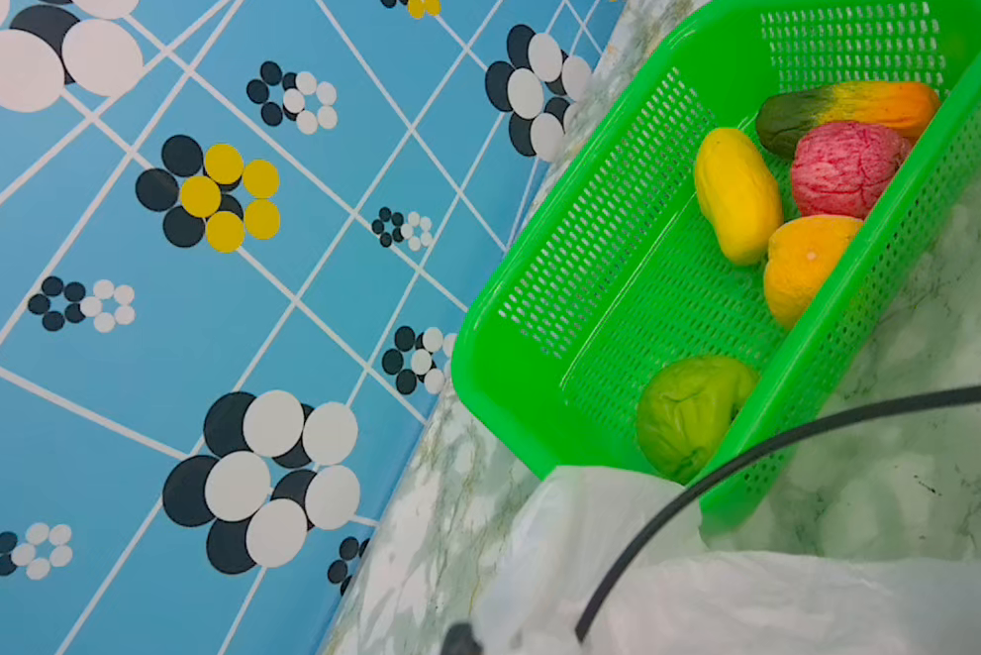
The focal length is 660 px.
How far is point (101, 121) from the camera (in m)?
0.517
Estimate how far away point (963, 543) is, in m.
0.318
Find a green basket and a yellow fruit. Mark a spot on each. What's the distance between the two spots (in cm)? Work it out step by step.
Green basket: pixel (610, 296), depth: about 56.5 cm
Yellow fruit: pixel (808, 242), depth: about 38.8 cm
Difference in the image plane: about 8.6 cm
Depth difference = 56.5 - 38.8 = 17.7 cm
Distance = sqrt(difference in the image plane^2 + depth difference^2) = sqrt(8.6^2 + 17.7^2) = 19.7 cm
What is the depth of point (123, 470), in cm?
52.3
